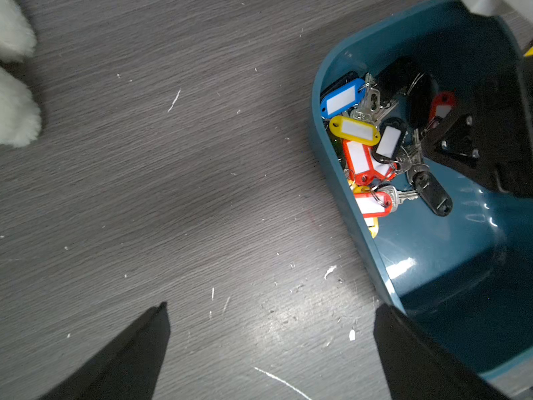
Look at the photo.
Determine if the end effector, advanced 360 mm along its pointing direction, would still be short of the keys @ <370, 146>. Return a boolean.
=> False
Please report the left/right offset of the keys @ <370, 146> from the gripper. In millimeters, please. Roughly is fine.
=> Right by 99 mm
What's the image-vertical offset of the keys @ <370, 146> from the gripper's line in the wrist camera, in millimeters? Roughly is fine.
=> Up by 30 mm
